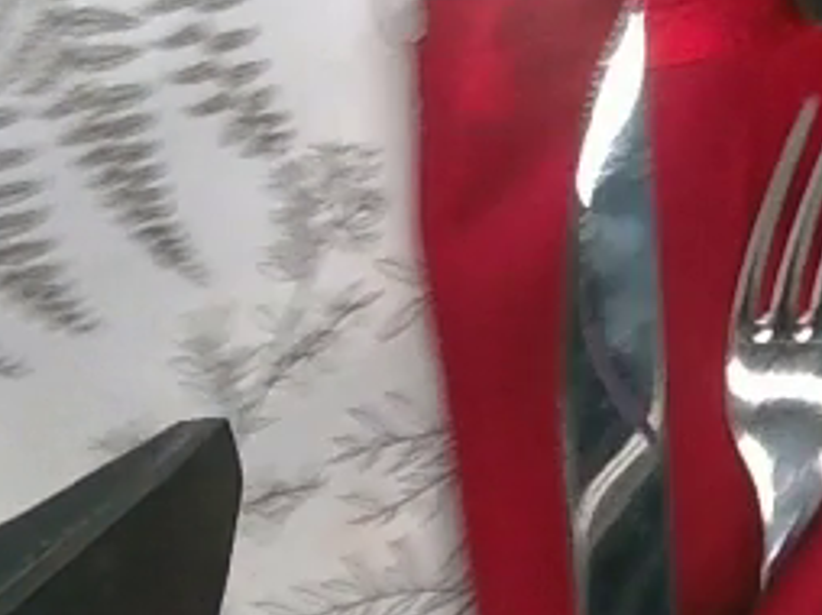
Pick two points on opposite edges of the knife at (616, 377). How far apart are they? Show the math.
Physical size ≈ 1.6 cm
Edge pixels: (563, 380), (660, 375)
Apparent size = sqrt((660 - 563)^2 + (380 - 375)^2) = 97 px
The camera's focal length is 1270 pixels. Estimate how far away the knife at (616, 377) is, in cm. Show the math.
Depth = focal length * physical size / apparent size = 1270 * 1.6 / 97 = 20.9 cm
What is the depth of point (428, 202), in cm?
19.5
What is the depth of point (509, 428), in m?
0.205
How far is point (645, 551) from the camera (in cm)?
21.1
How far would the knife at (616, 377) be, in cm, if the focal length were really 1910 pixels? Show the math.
Depth = focal length * physical size / apparent size = 1910 * 1.6 / 97 = 31.5 cm
